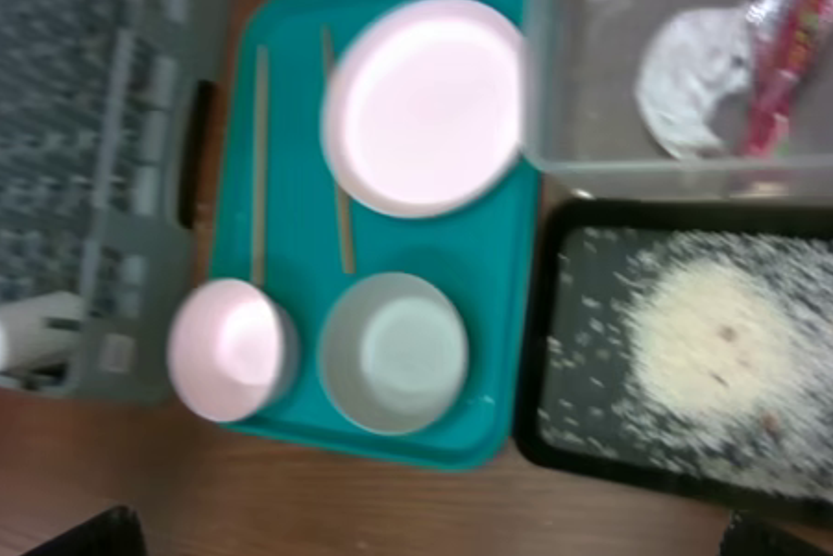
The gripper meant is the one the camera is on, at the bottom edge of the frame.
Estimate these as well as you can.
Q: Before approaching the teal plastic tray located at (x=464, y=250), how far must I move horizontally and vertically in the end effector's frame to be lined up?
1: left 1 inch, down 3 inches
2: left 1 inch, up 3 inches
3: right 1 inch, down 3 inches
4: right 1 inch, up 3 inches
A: 3
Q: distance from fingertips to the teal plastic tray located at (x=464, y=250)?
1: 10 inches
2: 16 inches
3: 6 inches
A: 2
